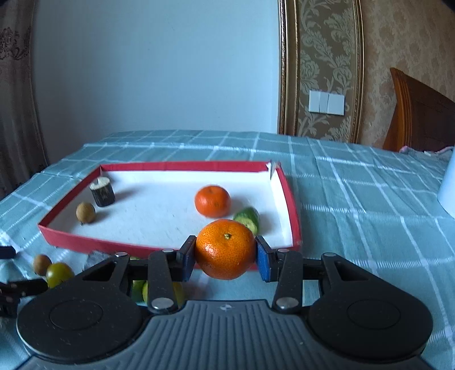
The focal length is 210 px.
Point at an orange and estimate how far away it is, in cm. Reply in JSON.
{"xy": [225, 252], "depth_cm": 11.6}
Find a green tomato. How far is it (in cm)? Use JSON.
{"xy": [59, 273], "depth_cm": 14.4}
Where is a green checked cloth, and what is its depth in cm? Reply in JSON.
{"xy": [368, 206], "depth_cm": 28.4}
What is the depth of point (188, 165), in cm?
34.7
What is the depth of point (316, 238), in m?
0.231
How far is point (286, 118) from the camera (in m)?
0.792
